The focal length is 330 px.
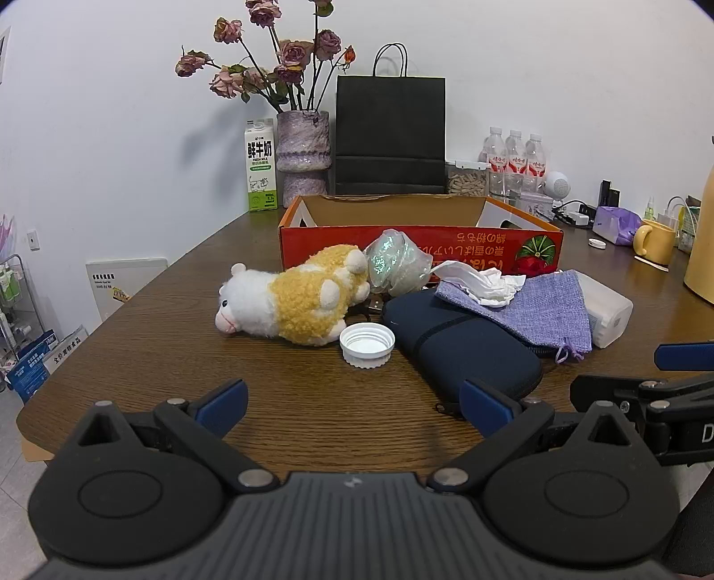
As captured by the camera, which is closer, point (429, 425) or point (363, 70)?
point (429, 425)

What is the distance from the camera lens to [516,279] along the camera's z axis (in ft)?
0.98

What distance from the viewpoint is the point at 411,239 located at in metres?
0.33

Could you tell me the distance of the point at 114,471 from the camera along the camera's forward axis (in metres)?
0.05

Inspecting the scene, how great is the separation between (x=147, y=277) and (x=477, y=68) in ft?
3.98

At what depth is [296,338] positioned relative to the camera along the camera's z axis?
251mm

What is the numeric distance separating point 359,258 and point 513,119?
0.78 m

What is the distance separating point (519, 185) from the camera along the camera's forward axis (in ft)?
2.42

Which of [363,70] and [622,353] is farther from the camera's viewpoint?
[363,70]

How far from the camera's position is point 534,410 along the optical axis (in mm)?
86

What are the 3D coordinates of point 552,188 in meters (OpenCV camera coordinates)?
(0.540, -0.300, 0.761)

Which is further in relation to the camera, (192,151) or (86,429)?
(192,151)

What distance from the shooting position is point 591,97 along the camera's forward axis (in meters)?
0.67

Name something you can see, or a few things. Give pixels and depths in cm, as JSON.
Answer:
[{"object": "plush toy", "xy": [295, 296], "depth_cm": 23.9}]

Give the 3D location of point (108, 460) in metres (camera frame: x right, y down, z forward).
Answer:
(-0.055, 0.036, 0.052)

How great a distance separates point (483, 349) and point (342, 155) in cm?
63.8

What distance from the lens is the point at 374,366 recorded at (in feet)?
0.79

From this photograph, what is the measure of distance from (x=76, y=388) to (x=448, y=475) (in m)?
0.29
